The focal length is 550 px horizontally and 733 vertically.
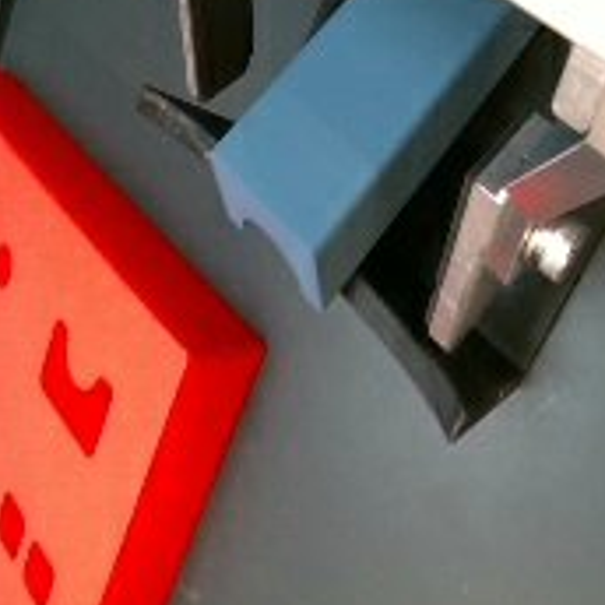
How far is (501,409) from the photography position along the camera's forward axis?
18.6cm

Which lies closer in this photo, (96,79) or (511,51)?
(511,51)

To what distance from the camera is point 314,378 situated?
22.3cm

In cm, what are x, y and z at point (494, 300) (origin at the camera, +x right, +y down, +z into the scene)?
(6.2, 0.0, 18.0)

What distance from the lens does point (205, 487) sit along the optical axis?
245 millimetres

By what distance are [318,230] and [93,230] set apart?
13.5 centimetres

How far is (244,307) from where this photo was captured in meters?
0.24

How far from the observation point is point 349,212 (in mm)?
131

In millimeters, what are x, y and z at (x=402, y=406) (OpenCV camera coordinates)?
(37, 29, 204)

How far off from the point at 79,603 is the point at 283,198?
0.17m

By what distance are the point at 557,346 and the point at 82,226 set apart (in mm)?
183

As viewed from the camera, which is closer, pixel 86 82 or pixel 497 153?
pixel 497 153

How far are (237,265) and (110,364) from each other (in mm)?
63

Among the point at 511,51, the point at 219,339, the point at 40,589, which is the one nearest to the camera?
the point at 511,51

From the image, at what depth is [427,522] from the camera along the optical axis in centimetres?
20.0

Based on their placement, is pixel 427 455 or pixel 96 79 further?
pixel 96 79

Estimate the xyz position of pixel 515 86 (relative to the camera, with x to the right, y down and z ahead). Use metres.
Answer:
(0.068, -0.052, 0.177)

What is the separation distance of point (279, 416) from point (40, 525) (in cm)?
11.0

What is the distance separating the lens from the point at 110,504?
0.698 ft

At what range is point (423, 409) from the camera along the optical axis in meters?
0.20

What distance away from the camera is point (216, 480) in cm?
25.0

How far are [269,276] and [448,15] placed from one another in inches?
4.44

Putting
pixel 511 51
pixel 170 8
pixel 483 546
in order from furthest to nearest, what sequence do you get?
1. pixel 170 8
2. pixel 483 546
3. pixel 511 51
